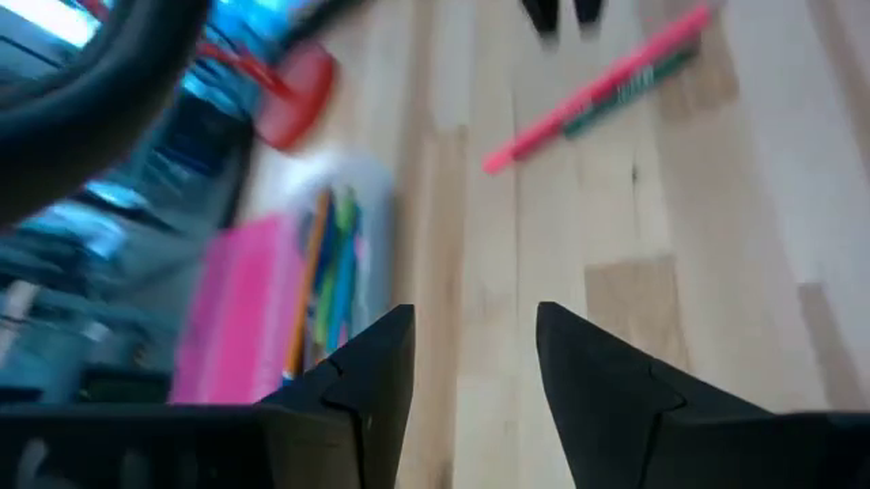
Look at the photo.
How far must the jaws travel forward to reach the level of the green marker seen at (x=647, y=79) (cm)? 18.3 cm.
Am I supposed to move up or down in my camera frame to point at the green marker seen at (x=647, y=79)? Up.
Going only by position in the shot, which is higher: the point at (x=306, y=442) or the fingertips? The fingertips.
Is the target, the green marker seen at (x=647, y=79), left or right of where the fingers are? Right.
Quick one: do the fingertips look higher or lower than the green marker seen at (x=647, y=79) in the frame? Lower.
